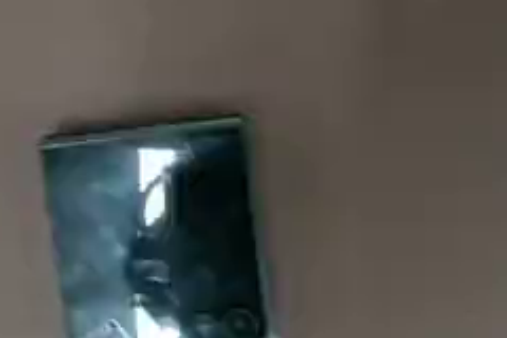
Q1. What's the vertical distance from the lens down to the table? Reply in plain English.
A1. The camera is 296 mm above the table.

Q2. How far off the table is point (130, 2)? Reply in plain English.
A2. Measured up from the table, point (130, 2) is at 0 mm.

